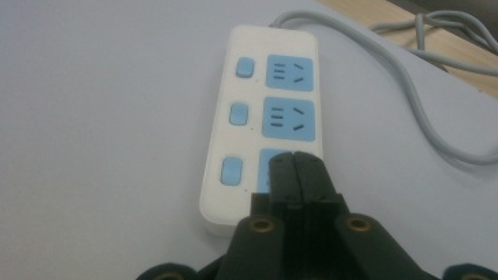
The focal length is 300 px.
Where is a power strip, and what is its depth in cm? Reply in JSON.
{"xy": [268, 111], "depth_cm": 19.9}
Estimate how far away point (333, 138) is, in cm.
23.0
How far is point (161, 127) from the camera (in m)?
0.221
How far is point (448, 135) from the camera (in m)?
0.242
